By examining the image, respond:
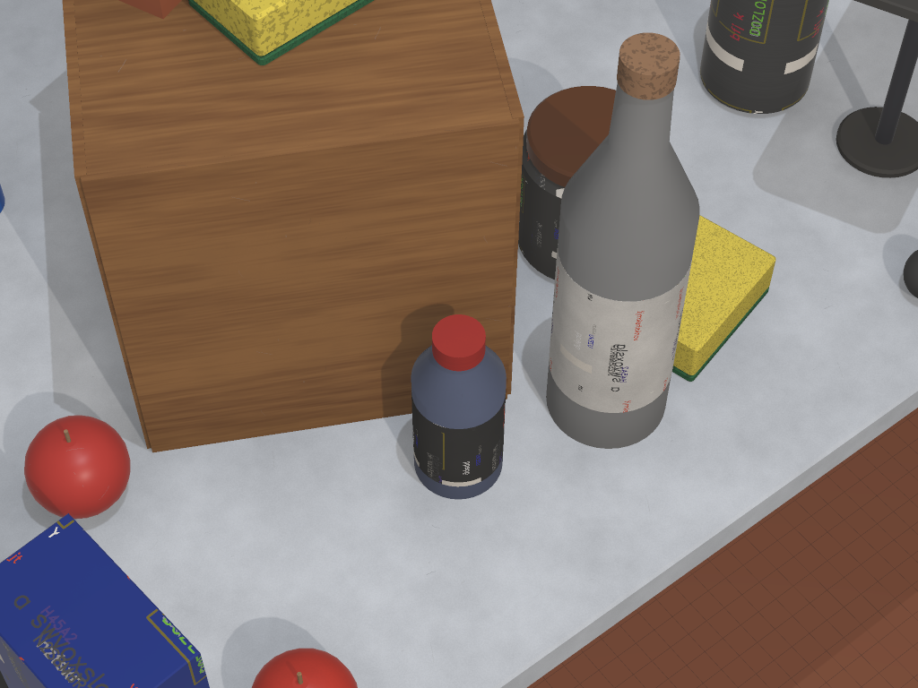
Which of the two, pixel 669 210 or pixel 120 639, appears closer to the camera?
pixel 120 639

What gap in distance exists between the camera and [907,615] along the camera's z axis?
5.460 ft

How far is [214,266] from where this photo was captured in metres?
0.928

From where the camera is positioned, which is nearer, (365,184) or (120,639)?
(120,639)

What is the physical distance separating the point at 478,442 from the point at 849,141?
0.394 metres

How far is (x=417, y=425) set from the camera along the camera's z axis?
1000mm

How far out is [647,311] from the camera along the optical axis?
952mm

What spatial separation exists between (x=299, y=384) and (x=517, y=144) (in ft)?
0.744

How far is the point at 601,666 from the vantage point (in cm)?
163.2

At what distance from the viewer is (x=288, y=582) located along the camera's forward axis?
1007 millimetres

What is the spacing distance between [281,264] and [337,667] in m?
0.221

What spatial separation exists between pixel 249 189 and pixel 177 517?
24.5cm

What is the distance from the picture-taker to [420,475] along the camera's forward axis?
1042mm

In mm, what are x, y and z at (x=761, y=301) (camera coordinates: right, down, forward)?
(200, -28, 1132)

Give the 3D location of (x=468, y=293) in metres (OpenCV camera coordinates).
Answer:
(0.005, -0.029, 0.989)

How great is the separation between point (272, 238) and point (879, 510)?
99.7cm

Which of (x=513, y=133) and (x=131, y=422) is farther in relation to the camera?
(x=131, y=422)

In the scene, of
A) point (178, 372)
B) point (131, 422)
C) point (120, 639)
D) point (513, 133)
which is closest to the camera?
point (120, 639)

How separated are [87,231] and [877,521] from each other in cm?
91.5

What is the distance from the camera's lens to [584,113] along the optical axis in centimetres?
108.4

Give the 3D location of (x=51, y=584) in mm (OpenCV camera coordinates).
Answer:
(-193, 114, 810)

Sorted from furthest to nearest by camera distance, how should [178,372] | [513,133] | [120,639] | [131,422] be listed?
[131,422] > [178,372] > [513,133] > [120,639]

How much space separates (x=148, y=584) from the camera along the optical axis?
1.006m
